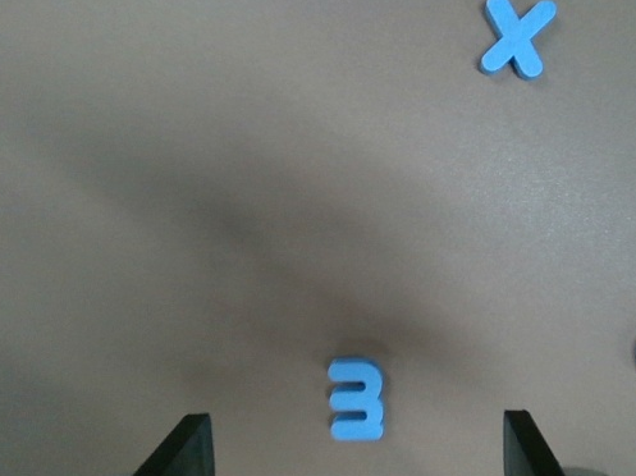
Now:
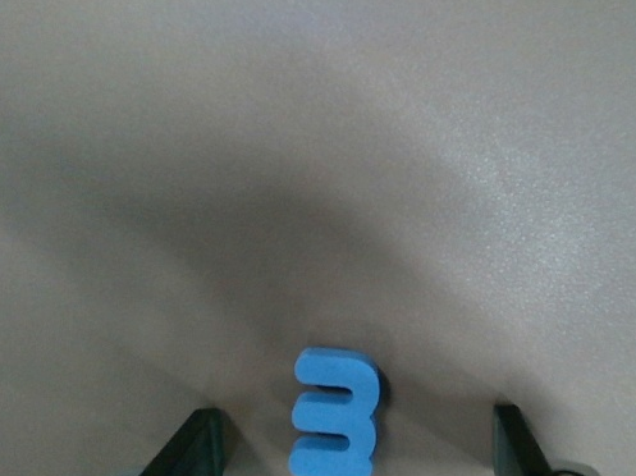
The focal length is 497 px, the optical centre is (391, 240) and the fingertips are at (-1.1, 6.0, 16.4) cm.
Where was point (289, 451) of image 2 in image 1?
[330, 423]
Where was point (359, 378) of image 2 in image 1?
[369, 375]
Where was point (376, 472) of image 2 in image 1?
[386, 432]
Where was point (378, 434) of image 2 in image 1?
[384, 408]
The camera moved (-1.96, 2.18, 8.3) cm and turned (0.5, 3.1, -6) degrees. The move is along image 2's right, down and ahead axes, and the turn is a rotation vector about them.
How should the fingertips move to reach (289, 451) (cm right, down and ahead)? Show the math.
Same point in image 1: (330, 423)
Lens distortion: small
Corrected for the turn = (330, 423) rotated by (-0.5, -3.1, 6) degrees = (283, 421)
Shift in y = 421 - 451 = -30 px
Pixels from centre = 421 - 240 = 181 px
Depth = (focal length * move down - pixels from centre * move ahead) / shift = (497 * 2.18 - 181 * 8.3) / (-30) = (1083.46 - 1502.3) / (-30) = -418.84 / (-30) = 14.0 cm
Right of the camera = (x - centre x) * depth / focal length = (289 - 391) * 14.0 / 497 = -2.9 cm
Down from the camera = (y - centre y) * depth / focal length = (451 - 240) * 14.0 / 497 = 5.9 cm
Offset = (right, down, depth) - fingertips = (-2.9, 5.9, 14.0) - (-1.1, 6.0, 16.4) = (-1.8, -0.1, -2.4) cm
If I closed now, would that point be between the fingertips? yes
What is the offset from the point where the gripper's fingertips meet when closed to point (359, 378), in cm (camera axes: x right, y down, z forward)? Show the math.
Same point in image 1: (369, 375)
Lens distortion: small
Corrected for the turn = (369, 375) rotated by (-0.5, -3.1, 6) degrees = (328, 376)
Shift in x = 328 - 359 = -31 px
Pixels from centre = 328 - 391 = -63 px
Depth = (focal length * move right - pixels from centre * move ahead) / shift = (497 * (-1.96) - (-63) * 8.3) / (-31) = (-974.12 - (-522.9)) / (-31) = -451.22 / (-31) = 14.6 cm
Right of the camera = (x - centre x) * depth / focal length = (359 - 391) * 14.6 / 497 = -0.9 cm
Down from the camera = (y - centre y) * depth / focal length = (378 - 240) * 14.6 / 497 = 4.1 cm
Offset = (right, down, depth) - fingertips = (-0.9, 4.1, 14.6) - (-1.1, 6.0, 16.4) = (0.2, -1.9, -1.8) cm
If I closed now, would that point be between the fingertips? no
